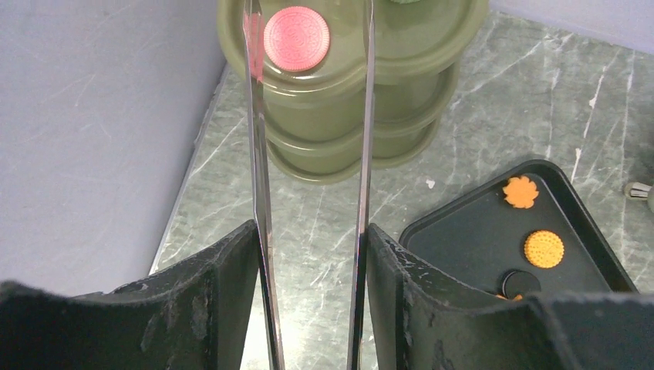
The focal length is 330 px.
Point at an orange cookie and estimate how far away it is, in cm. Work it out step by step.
Pixel: (544, 244)
Endpoints: (524, 249), (564, 249)
Size in the image = 564 - 524 = 40 px
Physical size ≈ 5.0 cm
Depth = focal length * physical size / size in the image = 330 * 5.0 / 40 = 41.2 cm
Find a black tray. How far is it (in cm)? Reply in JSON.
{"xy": [469, 237], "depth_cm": 44.6}
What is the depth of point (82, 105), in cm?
29.4
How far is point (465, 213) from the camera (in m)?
0.449
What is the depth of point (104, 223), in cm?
37.0
